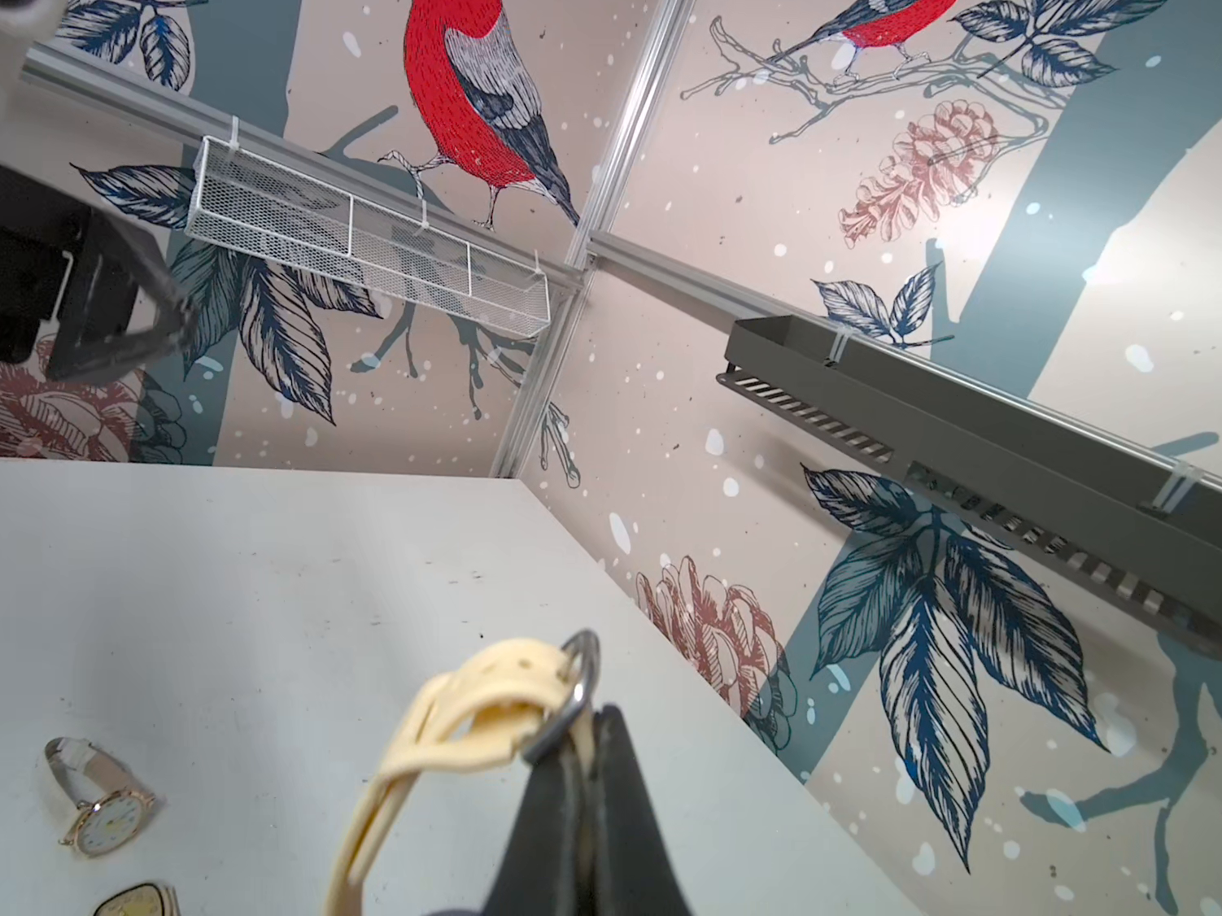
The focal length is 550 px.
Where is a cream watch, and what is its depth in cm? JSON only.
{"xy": [109, 812], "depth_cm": 30.8}
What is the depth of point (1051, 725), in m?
0.486
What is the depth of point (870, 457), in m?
0.472
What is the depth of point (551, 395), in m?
0.989
